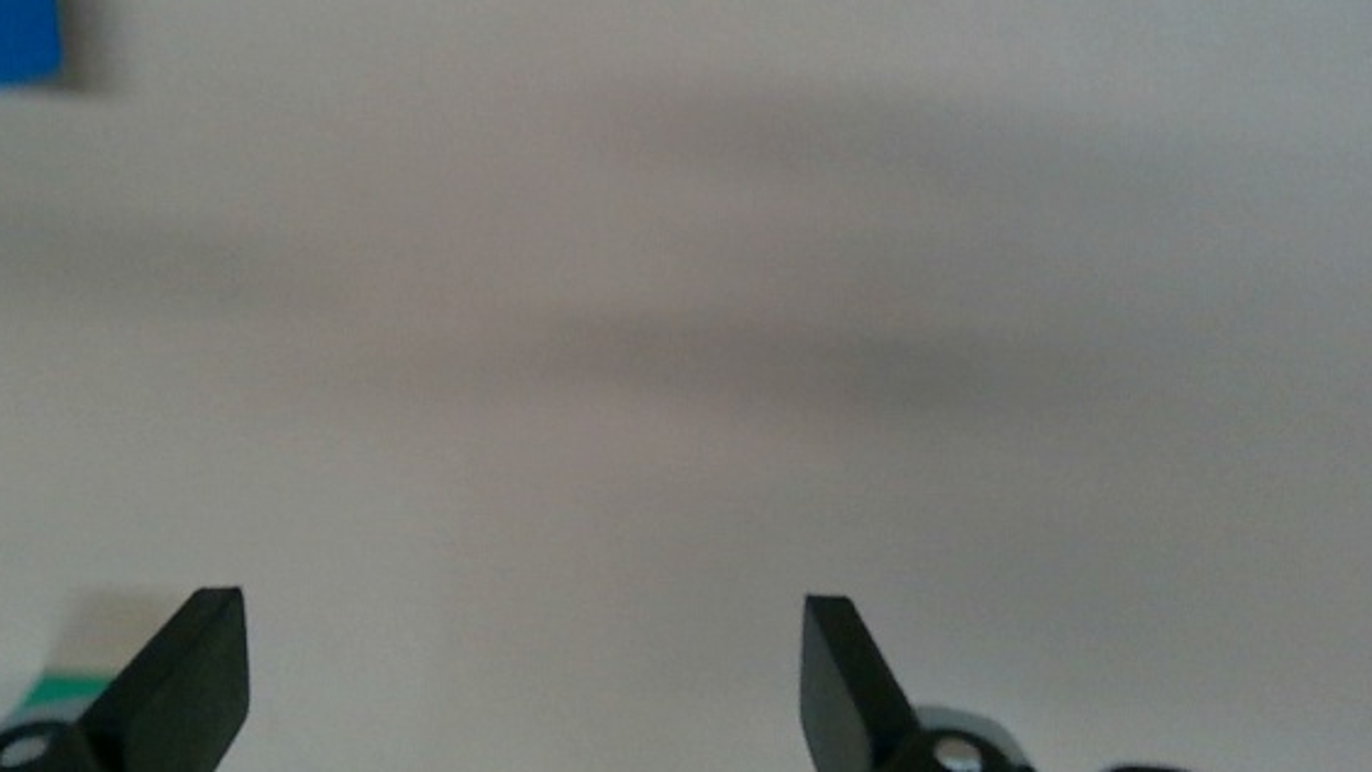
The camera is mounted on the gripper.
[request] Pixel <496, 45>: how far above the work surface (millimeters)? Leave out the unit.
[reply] 0
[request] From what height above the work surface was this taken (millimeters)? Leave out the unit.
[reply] 362
